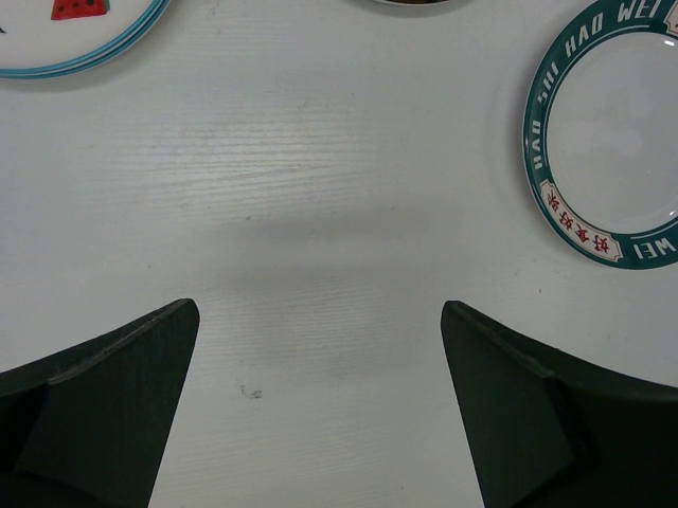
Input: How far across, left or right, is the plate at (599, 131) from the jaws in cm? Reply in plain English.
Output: About 20.2 cm to the right.
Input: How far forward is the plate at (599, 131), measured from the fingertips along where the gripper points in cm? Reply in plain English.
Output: 18.8 cm from the fingertips.
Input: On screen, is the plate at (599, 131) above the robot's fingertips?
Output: Yes.
